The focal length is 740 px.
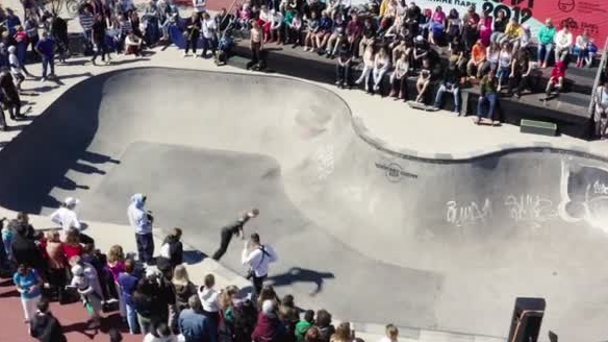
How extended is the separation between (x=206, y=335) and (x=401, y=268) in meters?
6.40

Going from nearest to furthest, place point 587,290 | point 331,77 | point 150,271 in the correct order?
1. point 150,271
2. point 587,290
3. point 331,77

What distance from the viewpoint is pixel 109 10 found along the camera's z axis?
23.3m

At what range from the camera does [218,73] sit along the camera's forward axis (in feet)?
69.9

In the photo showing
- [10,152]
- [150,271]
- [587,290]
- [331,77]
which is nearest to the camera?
[150,271]

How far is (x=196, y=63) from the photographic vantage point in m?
22.1

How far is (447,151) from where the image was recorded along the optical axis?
55.4 feet

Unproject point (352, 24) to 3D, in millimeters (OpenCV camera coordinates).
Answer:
(1336, -4038, 20412)

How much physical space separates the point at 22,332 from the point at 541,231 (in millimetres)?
10523

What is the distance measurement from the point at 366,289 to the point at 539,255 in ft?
12.3

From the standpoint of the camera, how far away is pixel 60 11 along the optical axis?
86.9 ft

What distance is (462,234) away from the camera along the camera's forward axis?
1601cm

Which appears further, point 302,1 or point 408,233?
point 302,1

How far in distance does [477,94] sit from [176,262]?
965cm

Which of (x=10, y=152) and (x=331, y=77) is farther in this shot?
(x=331, y=77)

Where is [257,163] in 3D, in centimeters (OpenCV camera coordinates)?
(-122, -21, 1945)

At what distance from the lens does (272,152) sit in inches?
777

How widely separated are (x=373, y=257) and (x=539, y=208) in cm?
379

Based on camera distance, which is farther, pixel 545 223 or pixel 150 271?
pixel 545 223

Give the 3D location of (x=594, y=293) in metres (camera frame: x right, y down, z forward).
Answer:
(5.68, 2.39, 14.46)

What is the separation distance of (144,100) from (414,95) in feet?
25.4

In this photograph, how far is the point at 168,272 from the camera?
37.3 ft

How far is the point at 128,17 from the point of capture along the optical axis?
2302 centimetres
